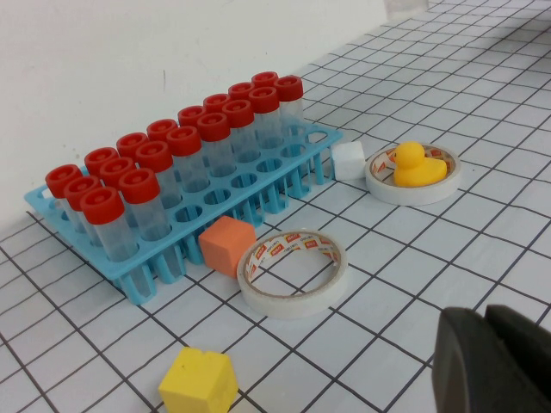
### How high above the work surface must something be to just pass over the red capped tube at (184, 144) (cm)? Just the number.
10.8

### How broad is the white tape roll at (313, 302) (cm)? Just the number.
8.7

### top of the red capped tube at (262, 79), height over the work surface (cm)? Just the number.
10.7

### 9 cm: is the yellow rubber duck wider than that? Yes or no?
No.

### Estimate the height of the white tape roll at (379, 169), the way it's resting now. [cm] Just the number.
1.8

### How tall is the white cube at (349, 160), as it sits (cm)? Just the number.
2.9

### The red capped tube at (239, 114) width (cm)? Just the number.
2.3

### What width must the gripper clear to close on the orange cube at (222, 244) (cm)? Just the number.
3.8

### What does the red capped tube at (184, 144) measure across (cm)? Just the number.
2.6

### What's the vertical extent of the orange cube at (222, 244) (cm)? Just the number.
3.6

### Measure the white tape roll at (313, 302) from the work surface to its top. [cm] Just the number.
1.7

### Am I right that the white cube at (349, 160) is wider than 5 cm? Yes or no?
No.

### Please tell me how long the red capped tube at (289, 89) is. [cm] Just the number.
5.9

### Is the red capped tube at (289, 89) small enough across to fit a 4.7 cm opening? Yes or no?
Yes.

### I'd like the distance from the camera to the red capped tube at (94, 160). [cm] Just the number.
44.4

